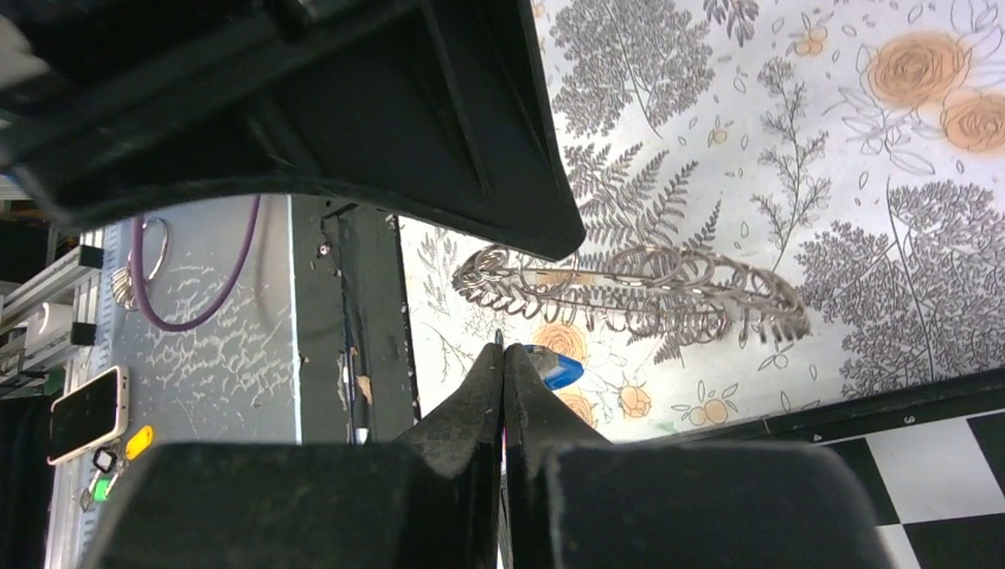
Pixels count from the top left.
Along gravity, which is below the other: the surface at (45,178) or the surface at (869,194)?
The surface at (869,194).
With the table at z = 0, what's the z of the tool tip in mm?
166mm.
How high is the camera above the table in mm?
296mm.
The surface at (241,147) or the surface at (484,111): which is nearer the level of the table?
The surface at (484,111).
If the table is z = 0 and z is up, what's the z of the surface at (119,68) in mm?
266mm.
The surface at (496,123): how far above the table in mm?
196mm.
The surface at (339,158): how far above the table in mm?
226mm.
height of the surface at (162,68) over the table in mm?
261mm.
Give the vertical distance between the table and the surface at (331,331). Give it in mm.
0mm.
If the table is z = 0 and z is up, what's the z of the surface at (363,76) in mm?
227mm.
